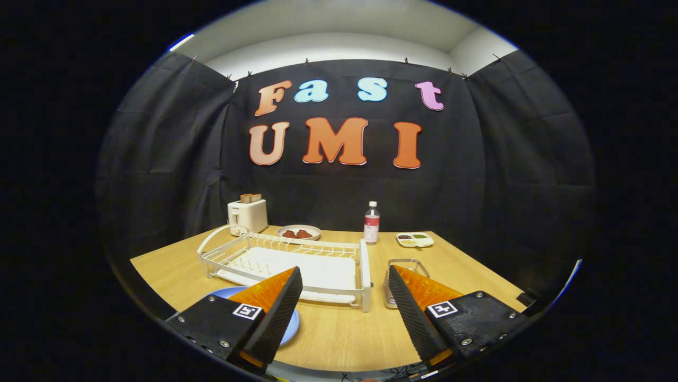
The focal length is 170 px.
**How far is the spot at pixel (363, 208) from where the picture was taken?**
911 mm.

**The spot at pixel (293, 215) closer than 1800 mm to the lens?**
Yes.

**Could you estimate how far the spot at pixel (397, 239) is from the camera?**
701 mm.

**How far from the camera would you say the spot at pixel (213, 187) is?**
897 mm.

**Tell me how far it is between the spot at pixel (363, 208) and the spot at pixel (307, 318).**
711 mm.

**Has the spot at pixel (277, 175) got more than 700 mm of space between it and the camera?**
Yes.

